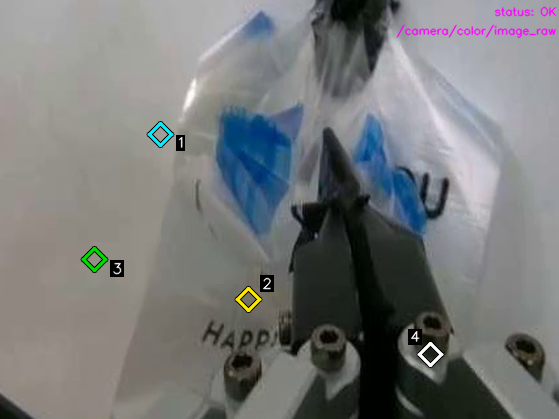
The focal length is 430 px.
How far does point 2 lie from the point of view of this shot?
Roughly 46.5 centimetres.
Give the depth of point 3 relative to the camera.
It's about 59.5 centimetres away.
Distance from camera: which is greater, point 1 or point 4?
Point 1 is the farther one.
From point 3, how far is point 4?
Approximately 58.5 centimetres.
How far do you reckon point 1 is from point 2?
Approximately 20.1 centimetres.
